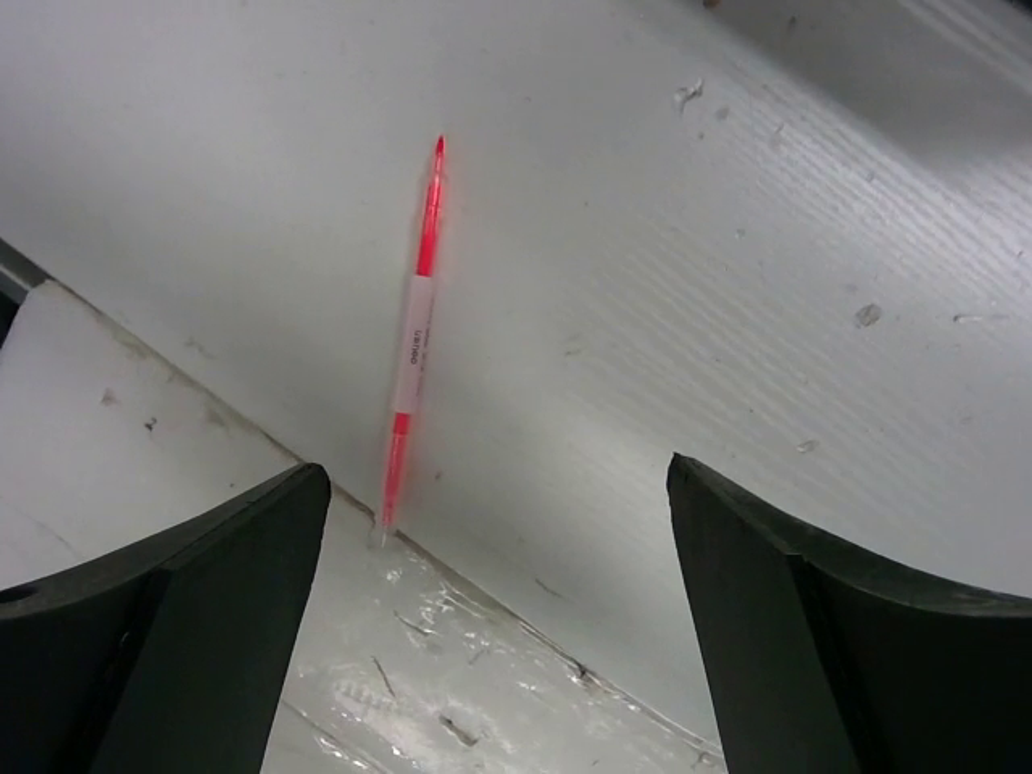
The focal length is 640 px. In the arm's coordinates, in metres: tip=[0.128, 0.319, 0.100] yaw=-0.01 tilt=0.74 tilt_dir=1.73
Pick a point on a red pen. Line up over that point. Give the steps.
Red pen: pixel (421, 286)
Where the gripper would land: (539, 413)
Offset right in the image ≈ -0.039 m
Offset up in the image ≈ 0.045 m
Image right, in the arm's axes = (cos(yaw), sin(yaw)) = (cos(-0.01), sin(-0.01)) = (1.000, -0.010)
Image up, in the arm's axes = (-sin(yaw), cos(yaw)) = (0.010, 1.000)
Move = offset right × image right + offset up × image up = -0.039 × (1.000, -0.010) + 0.045 × (0.010, 1.000) = (-0.039, 0.045) m
New position = tip + move = (0.128, 0.319) + (-0.039, 0.045) = (0.089, 0.364) m
Distance to move = √((-0.039)² + 0.045²) = 0.060 m
Lined up before moving (within 0.02 m)? 0.060 ≥ 0.02, so no
